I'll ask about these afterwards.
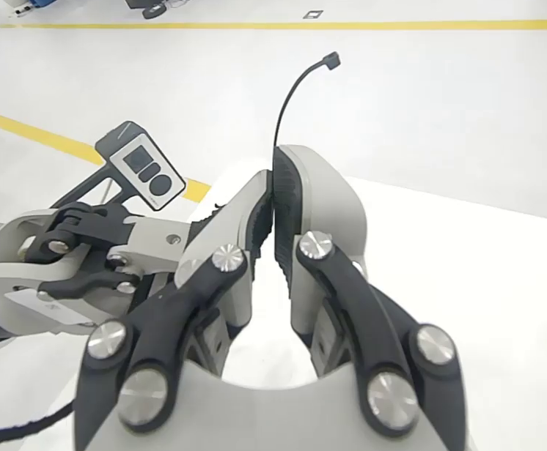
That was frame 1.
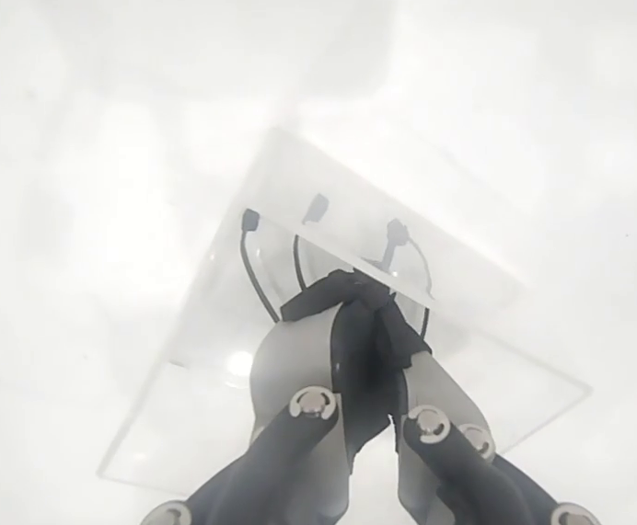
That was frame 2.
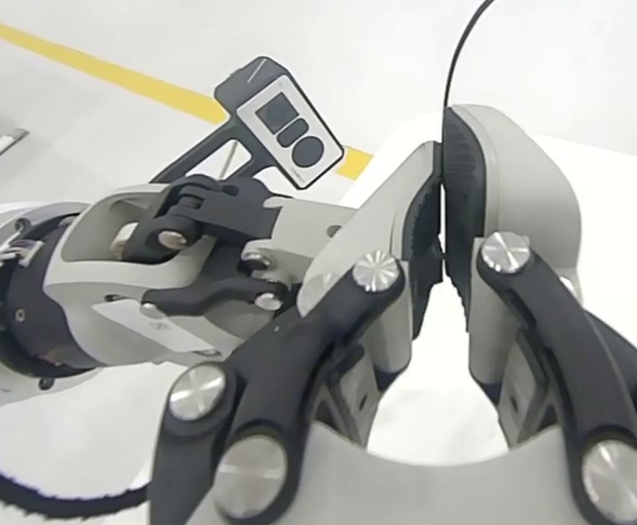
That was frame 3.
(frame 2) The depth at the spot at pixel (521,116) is 103 millimeters.
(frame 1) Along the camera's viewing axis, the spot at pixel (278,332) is 391 millimeters out.
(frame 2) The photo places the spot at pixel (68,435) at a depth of 176 millimeters.
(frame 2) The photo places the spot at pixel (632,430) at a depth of 165 millimeters.
